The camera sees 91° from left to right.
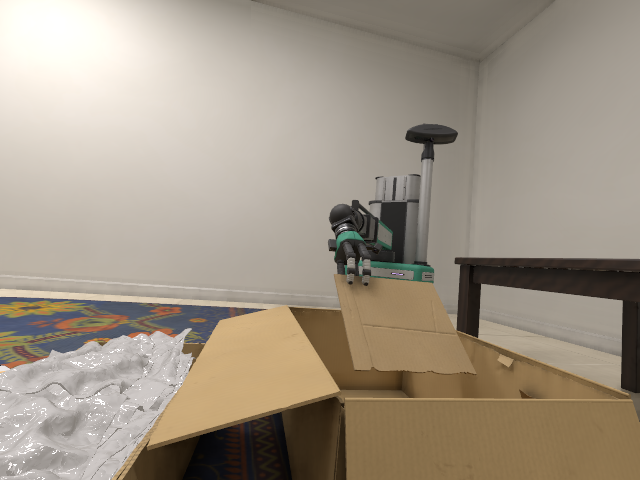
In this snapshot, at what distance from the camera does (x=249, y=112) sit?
2.79m

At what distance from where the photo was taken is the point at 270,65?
2.86 metres

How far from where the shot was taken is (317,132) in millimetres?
2934

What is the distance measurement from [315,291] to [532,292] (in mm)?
1767

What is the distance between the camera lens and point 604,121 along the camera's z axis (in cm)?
210.9

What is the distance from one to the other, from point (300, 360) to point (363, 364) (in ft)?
0.53

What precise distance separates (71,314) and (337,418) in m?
1.91

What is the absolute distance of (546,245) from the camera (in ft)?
7.95

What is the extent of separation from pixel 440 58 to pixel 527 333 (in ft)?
9.12

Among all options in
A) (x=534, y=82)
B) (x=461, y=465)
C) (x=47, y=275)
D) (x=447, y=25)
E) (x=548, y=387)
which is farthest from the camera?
(x=447, y=25)

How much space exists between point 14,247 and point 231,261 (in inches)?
61.46

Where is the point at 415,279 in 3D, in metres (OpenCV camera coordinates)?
(0.388, 0.160, 1.277)

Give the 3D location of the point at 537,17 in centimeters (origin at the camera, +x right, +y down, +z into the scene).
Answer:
(188.5, -192.8, 272.4)

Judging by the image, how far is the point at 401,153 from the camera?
3.13m

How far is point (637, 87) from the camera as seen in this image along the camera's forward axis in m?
1.94

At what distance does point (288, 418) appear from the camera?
0.69 m

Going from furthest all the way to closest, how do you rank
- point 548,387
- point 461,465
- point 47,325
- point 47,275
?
point 47,275 > point 47,325 > point 548,387 > point 461,465

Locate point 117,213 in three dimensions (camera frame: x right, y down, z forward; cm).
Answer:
(-161.7, -21.2, 251.0)

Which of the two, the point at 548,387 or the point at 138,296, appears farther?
the point at 138,296

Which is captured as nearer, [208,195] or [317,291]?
[208,195]

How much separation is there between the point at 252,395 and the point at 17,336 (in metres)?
1.42

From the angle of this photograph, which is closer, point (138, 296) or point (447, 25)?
point (138, 296)

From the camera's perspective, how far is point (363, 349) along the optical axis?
1.944ft
